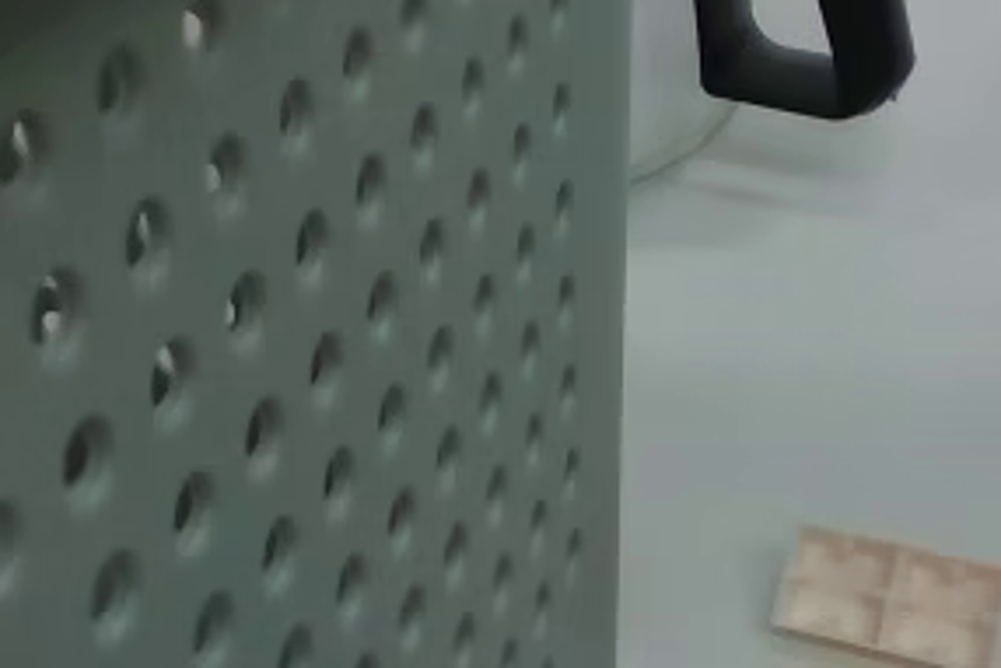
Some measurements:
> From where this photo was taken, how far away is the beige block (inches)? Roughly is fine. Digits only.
12
